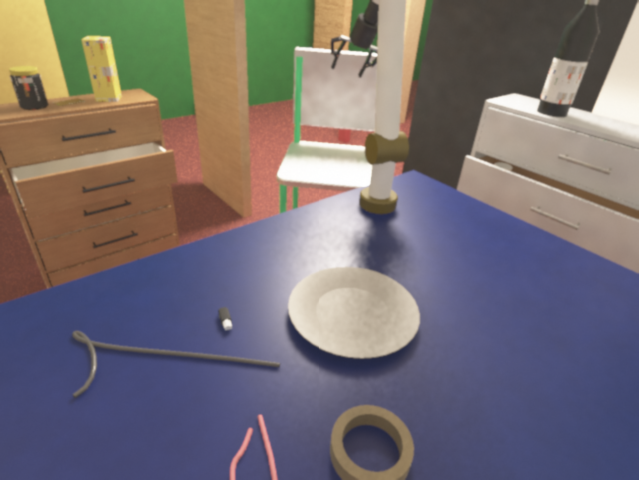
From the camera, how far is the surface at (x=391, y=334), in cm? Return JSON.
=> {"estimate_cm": 69.7}
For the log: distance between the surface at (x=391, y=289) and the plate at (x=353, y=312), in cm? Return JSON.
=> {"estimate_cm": 9.6}
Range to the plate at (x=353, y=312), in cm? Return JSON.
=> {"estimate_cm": 74.5}
